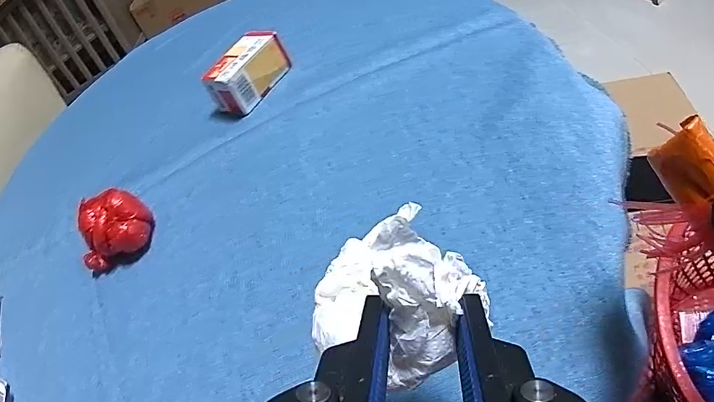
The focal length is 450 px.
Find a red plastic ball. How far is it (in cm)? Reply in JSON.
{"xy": [116, 224], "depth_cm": 31.8}
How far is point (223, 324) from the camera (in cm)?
27.7
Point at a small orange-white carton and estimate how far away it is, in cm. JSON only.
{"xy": [246, 72], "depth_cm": 40.6}
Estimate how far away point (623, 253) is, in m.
0.251
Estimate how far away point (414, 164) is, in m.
0.329
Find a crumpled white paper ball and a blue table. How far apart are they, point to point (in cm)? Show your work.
Crumpled white paper ball: pixel (400, 313), depth ≈ 13.0 cm
Blue table: pixel (346, 147), depth ≈ 35.7 cm
Difference in the image plane ≈ 9.1 cm
Depth difference = 35.7 − 13.0 = 22.7 cm
Total distance = √(difference in the image plane² + depth difference²) = √(9.1² + 22.7²) = 24.5 cm
